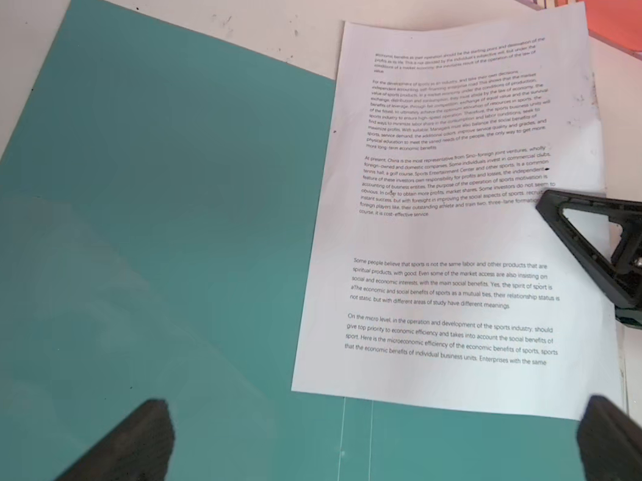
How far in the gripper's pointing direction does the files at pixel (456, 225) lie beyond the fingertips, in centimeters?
20.7 cm
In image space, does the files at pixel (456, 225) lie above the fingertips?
yes
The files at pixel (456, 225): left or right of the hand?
right
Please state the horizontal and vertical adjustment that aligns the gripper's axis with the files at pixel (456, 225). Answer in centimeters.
right 7.1 cm, down 7.3 cm
